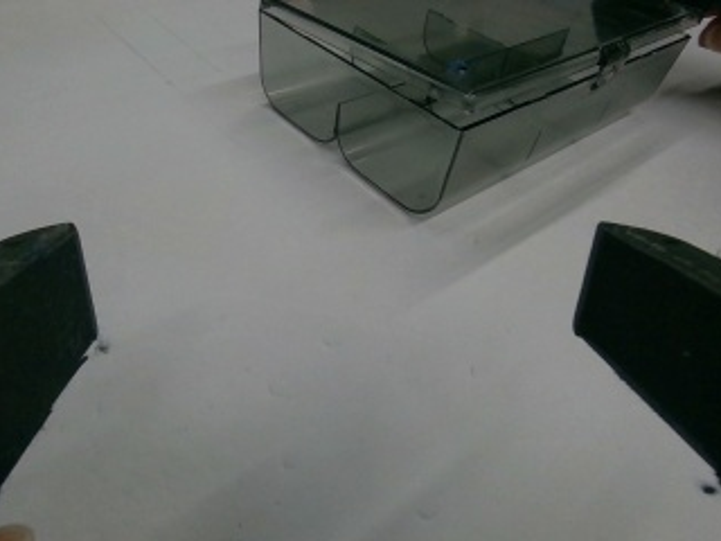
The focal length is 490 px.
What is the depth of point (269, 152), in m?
0.225
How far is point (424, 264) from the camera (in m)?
0.183
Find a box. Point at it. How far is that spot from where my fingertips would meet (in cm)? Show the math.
Where the fingertips would meet: at (332, 249), depth ~ 10.8 cm
Box: at (463, 102), depth ~ 16.3 cm
Forward = object depth - fingertip depth = 16.3 - 10.8 = 5.5 cm
Right of the fingertips ~ 4.6 cm
Down from the fingertips ~ -5.2 cm
Total distance = sqrt(forward**2 + right**2 + down**2) = sqrt(5.5**2 + 4.6**2 + (-5.2)**2) = 8.9 cm
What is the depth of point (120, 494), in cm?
12.0
